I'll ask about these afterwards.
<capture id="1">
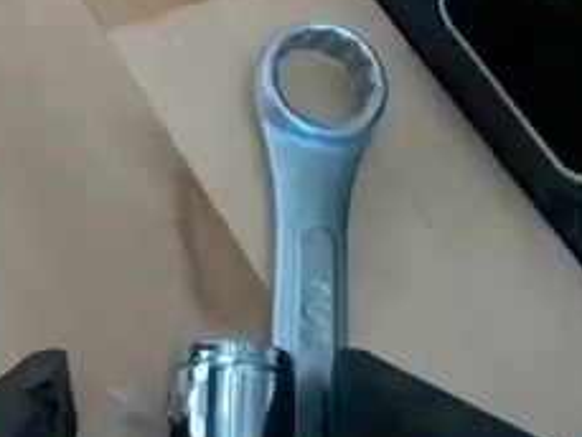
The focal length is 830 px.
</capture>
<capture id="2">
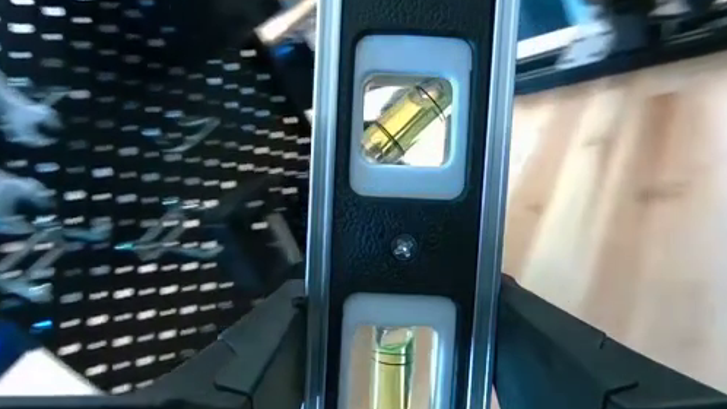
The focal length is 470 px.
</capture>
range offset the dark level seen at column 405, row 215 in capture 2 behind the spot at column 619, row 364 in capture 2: 2.2 cm
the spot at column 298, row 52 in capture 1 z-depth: 14.8 cm
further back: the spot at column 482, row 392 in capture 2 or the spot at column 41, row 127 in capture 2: The spot at column 41, row 127 in capture 2
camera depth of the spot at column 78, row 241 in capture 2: 32.6 cm
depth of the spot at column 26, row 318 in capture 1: 11.0 cm
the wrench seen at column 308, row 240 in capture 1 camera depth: 12.8 cm
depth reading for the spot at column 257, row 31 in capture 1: 14.8 cm
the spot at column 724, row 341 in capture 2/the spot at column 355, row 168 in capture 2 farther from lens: The spot at column 724, row 341 in capture 2
